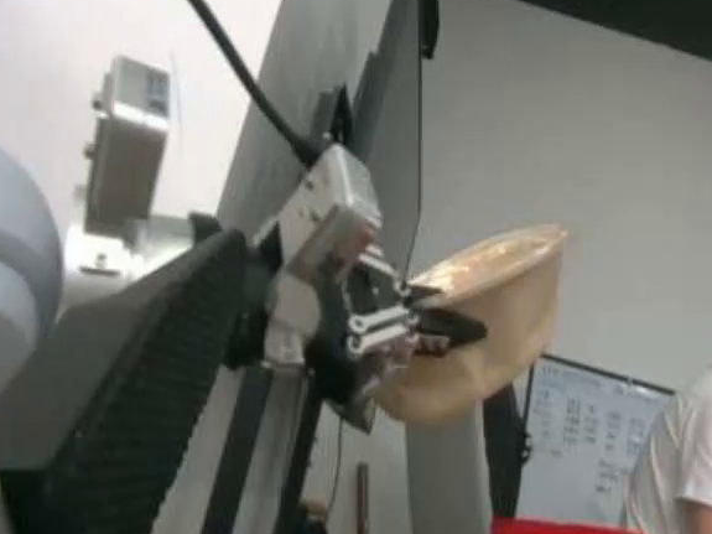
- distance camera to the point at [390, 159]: 1188 millimetres
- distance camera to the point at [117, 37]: 1127 millimetres
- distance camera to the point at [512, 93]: 3338 millimetres
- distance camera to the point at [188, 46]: 1111 millimetres
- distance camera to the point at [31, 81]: 1129 millimetres
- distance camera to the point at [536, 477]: 2595 millimetres
